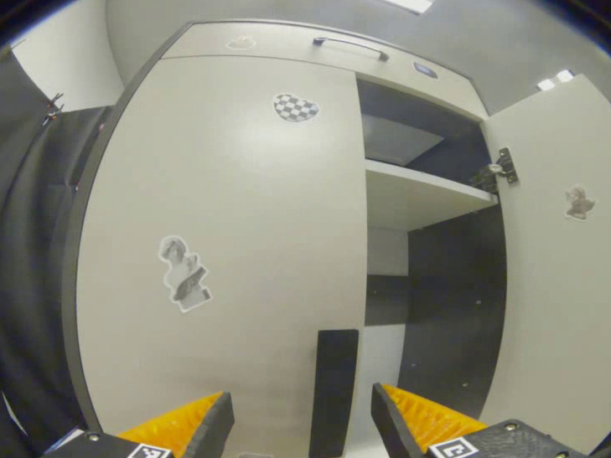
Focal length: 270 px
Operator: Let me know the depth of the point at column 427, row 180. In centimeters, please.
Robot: Approximately 30.8 cm.
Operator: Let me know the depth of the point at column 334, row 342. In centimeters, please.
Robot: Approximately 16.4 cm.
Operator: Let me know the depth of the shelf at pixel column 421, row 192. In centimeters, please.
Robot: Approximately 34.4 cm.
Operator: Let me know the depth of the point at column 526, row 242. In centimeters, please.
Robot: Approximately 27.6 cm.
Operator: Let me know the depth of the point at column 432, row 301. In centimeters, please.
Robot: Approximately 47.3 cm.
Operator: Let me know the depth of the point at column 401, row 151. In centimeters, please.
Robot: Approximately 52.9 cm.
